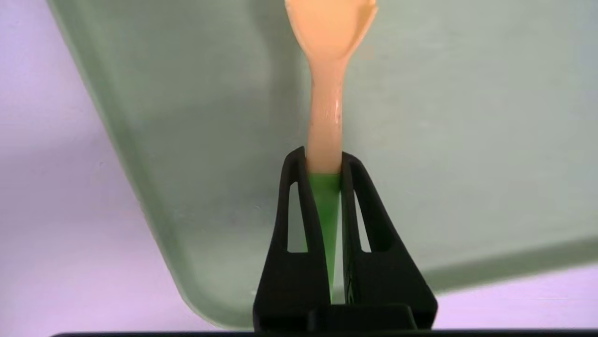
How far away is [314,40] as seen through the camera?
0.426ft

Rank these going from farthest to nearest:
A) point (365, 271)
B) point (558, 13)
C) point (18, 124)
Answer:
point (18, 124) → point (558, 13) → point (365, 271)

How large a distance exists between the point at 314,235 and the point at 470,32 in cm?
11.3

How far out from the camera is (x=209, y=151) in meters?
0.151

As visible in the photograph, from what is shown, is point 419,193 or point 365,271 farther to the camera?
point 419,193

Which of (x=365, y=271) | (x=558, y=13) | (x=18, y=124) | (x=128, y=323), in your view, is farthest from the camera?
(x=128, y=323)

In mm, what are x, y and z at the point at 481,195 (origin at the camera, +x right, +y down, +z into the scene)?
(94, 13, 153)

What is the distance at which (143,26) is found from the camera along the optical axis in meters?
0.135

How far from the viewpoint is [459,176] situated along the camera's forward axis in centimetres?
15.1

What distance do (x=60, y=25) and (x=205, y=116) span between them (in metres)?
0.078

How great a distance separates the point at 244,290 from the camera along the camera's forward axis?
17.4 cm

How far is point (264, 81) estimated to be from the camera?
140 millimetres

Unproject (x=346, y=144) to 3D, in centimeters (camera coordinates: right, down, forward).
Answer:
(2.3, -1.3, 14.8)

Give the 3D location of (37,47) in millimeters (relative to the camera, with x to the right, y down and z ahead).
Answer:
(-125, -59, 142)

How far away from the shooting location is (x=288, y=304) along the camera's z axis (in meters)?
0.083

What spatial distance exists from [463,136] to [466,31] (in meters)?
0.047

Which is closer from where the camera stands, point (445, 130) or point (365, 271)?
point (365, 271)

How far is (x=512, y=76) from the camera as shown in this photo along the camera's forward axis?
13.7cm

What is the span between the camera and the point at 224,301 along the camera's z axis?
175 millimetres

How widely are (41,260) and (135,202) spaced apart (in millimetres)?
74

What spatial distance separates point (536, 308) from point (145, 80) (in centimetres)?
24.5

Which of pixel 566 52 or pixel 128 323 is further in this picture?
pixel 128 323

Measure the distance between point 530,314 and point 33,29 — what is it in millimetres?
302
